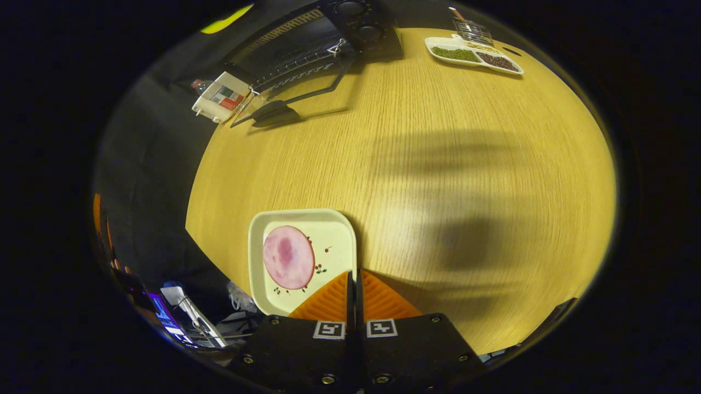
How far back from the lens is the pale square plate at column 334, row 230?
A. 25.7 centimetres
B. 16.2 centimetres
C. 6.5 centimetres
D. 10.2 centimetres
B
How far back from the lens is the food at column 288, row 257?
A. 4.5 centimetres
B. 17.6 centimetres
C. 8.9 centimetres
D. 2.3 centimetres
B
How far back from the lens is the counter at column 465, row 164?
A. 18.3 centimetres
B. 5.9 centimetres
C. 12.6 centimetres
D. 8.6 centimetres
C
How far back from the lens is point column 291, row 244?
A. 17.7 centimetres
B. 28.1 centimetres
A
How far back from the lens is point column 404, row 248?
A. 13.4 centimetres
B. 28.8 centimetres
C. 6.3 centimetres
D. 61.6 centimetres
A
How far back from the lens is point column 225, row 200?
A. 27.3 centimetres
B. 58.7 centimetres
A
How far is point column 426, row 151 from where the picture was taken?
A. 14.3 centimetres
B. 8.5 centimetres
A
